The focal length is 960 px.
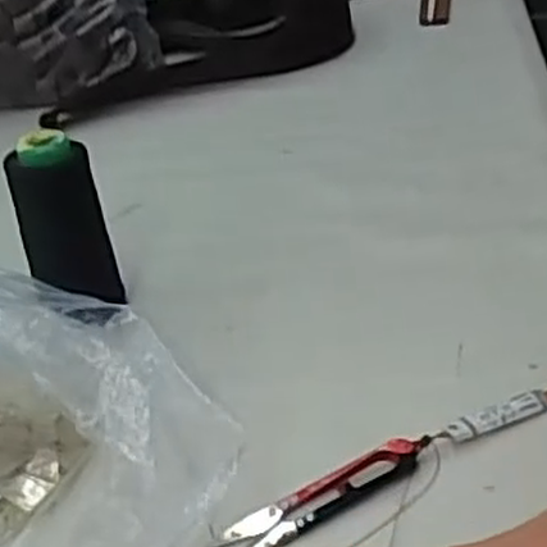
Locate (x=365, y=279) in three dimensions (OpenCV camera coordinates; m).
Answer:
(0.057, 0.004, 0.598)

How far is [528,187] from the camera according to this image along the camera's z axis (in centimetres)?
66.3

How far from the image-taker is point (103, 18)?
0.876 m

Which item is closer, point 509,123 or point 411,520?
point 411,520

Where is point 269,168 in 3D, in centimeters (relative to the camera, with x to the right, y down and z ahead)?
(-0.3, -8.0, 74.9)

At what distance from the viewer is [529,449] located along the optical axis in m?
0.447

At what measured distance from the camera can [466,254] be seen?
61.2 cm

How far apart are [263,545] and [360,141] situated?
0.423 meters

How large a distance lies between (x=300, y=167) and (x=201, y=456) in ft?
1.236

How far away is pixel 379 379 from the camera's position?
512 mm

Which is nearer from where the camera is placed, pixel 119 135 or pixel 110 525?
pixel 110 525

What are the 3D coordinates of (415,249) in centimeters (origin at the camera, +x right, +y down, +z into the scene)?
(9.1, -1.5, 62.2)

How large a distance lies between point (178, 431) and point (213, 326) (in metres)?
0.171

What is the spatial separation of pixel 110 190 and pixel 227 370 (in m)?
0.243

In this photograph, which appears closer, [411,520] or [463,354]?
[411,520]

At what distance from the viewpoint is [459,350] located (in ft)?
1.693

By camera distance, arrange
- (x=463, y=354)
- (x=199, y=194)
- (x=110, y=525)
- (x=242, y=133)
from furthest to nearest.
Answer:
(x=242, y=133)
(x=199, y=194)
(x=463, y=354)
(x=110, y=525)

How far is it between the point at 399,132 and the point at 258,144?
11.3cm

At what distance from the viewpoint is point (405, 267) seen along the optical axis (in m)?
0.607

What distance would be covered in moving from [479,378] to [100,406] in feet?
0.666

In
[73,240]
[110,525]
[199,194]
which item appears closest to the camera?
[110,525]

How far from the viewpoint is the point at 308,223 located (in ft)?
2.164

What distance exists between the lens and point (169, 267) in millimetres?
630
